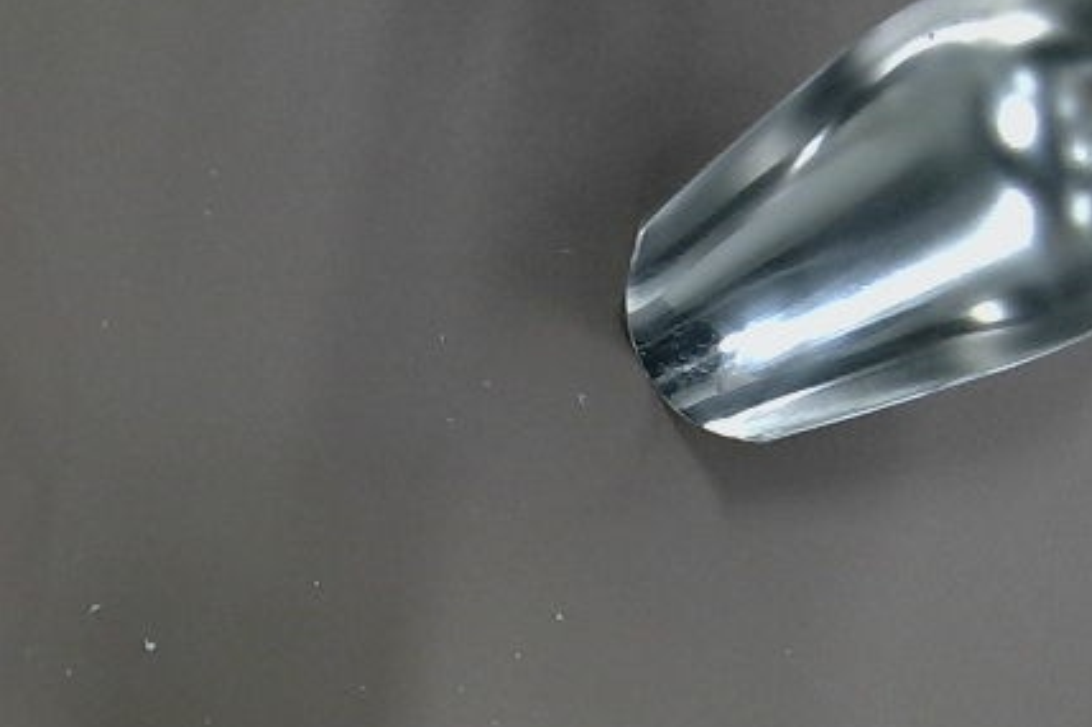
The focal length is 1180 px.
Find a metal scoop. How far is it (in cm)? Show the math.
Pixel: (983, 182)
Edges: (887, 17), (1025, 361)
Size in pixels = sqrt((1025 - 887)**2 + (361 - 17)**2) = 371 px
Actual size ~ 9.7 cm
Depth = focal length * actual size / size in pixels = 1180 * 9.7 / 371 = 30.9 cm
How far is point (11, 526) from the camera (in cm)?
34.4
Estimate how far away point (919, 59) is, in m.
0.310
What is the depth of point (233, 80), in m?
0.346
